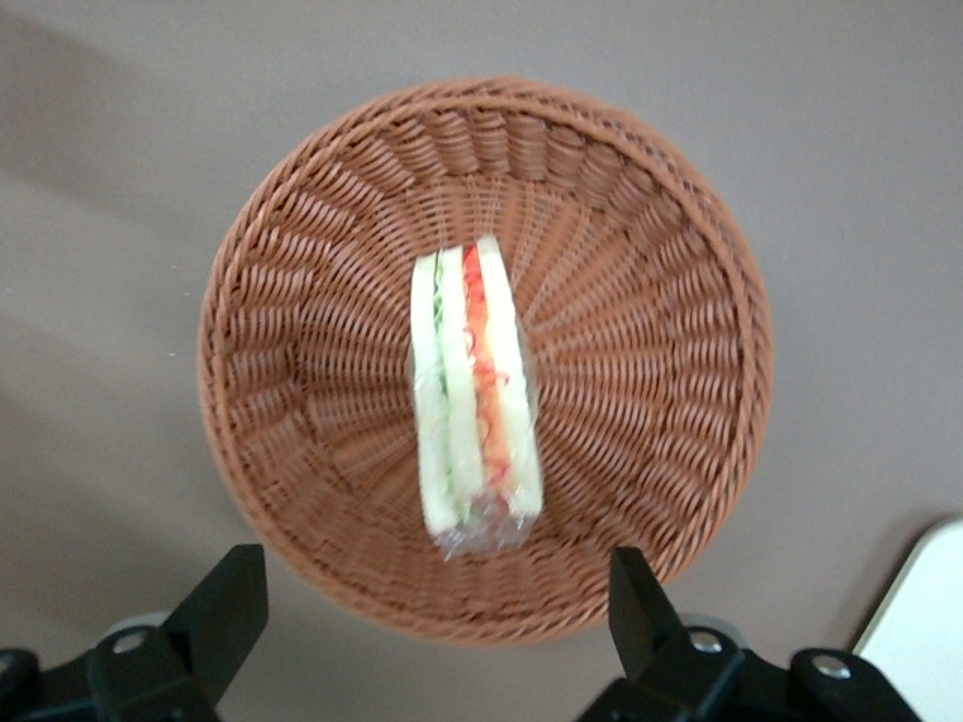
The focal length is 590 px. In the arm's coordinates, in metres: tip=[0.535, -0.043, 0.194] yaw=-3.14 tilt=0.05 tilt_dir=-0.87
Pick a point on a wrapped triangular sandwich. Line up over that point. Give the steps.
Wrapped triangular sandwich: pixel (474, 402)
Spot straight below the gripper: (460, 476)
Gap right in the picture ≈ 0.005 m
Gap up in the picture ≈ 0.026 m
Picture right, in the arm's axes = (cos(yaw), sin(yaw)) = (cos(-3.14), sin(-3.14)) = (-1.000, -0.002)
Picture up, in the arm's axes = (-sin(yaw), cos(yaw)) = (0.002, -1.000)
Move = gap right × picture right + gap up × picture up = 0.005 × (-1.000, -0.002) + 0.026 × (0.002, -1.000) = (-0.005, -0.026) m
Target = tip + move = (0.535, -0.043) + (-0.005, -0.026) = (0.530, -0.069) m
Length of the move = √((-0.005)² + (-0.026)²) = 0.026 m
Already lined up (within 0.02 m)? 0.026 ≥ 0.02, so no
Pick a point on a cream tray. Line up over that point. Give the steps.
Cream tray: pixel (924, 632)
Spot straight below the gripper: (460, 476)
Gap right in the picture ≈ 0.284 m
Gap up in the picture ≈ -0.143 m
Picture right, in the arm's axes = (cos(yaw), sin(yaw)) = (cos(-3.14), sin(-3.14)) = (-1.000, -0.002)
Picture up, in the arm's axes = (-sin(yaw), cos(yaw)) = (0.002, -1.000)
Move = gap right × picture right + gap up × picture up = 0.284 × (-1.000, -0.002) + (-0.143) × (0.002, -1.000) = (-0.284, 0.142) m
Target = tip + move = (0.535, -0.043) + (-0.284, 0.142) = (0.251, 0.099) m
Length of the move = √((-0.284)² + 0.142²) = 0.318 m
Already lined up (within 0.02 m)? 0.318 ≥ 0.02, so no
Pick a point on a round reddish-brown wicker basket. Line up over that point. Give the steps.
Round reddish-brown wicker basket: pixel (301, 271)
Spot straight below the gripper: (460, 476)
Gap right in the picture ≈ -0.095 m
Gap up in the picture ≈ 0.086 m
Picture right, in the arm's axes = (cos(yaw), sin(yaw)) = (cos(-3.14), sin(-3.14)) = (-1.000, -0.002)
Picture up, in the arm's axes = (-sin(yaw), cos(yaw)) = (0.002, -1.000)
Move = gap right × picture right + gap up × picture up = -0.095 × (-1.000, -0.002) + 0.086 × (0.002, -1.000) = (0.095, -0.086) m
Target = tip + move = (0.535, -0.043) + (0.095, -0.086) = (0.630, -0.129) m
Length of the move = √(0.095² + (-0.086)²) = 0.128 m
Already lined up (within 0.02 m)? 0.128 ≥ 0.02, so no
